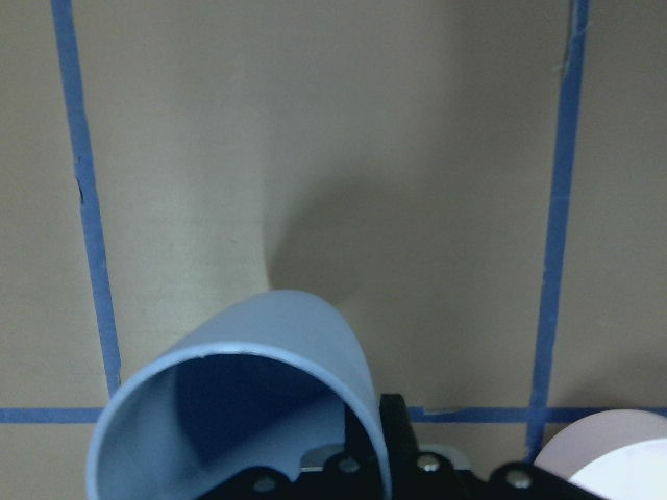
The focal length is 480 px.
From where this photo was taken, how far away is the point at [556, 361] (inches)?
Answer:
10.4 in
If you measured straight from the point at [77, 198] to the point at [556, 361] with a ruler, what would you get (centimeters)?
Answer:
26.8 cm
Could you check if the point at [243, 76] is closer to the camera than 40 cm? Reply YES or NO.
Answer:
YES
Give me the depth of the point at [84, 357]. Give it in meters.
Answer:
0.272 m
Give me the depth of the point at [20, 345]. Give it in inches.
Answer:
10.7 in
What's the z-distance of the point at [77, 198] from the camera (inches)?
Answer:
9.8 in
